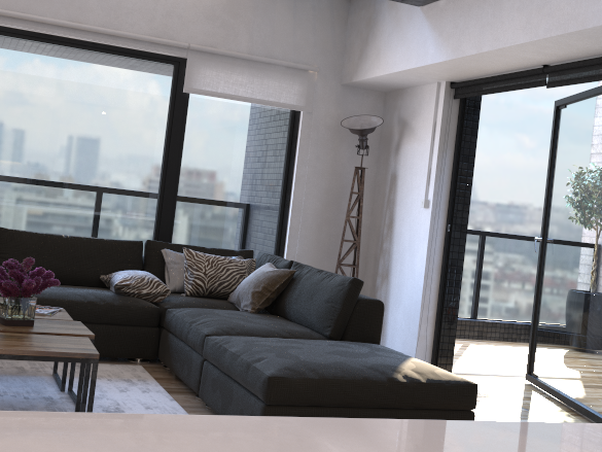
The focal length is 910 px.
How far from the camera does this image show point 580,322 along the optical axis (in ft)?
18.8

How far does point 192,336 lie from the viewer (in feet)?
15.9

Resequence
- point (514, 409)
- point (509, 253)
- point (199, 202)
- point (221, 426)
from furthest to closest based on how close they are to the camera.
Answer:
point (509, 253)
point (199, 202)
point (514, 409)
point (221, 426)

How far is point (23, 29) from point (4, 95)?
0.48 meters

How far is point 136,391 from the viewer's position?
15.5 ft

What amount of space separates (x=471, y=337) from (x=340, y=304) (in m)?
4.29

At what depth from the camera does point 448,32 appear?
5.63 metres

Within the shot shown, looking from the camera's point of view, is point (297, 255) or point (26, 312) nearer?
point (26, 312)

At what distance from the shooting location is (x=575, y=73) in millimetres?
5139

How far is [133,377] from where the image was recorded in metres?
5.08

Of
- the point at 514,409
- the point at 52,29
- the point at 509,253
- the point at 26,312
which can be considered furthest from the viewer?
the point at 509,253

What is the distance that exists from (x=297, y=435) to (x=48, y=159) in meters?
5.63

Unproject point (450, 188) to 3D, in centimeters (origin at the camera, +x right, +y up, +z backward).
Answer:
(107, 26, -647)

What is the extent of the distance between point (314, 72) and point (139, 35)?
139 cm

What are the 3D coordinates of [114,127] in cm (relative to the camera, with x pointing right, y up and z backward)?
(-136, 72, -669)

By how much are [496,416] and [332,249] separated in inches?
97.1

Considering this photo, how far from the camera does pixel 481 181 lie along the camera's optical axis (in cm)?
4411

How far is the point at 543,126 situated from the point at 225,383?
41.5 metres

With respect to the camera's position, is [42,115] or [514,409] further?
[42,115]

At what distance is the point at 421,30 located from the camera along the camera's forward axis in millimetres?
5977

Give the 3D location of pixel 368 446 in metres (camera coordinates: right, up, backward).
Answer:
(0.09, -0.29, -1.23)

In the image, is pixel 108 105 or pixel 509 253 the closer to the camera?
pixel 108 105

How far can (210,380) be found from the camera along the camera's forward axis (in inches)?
175
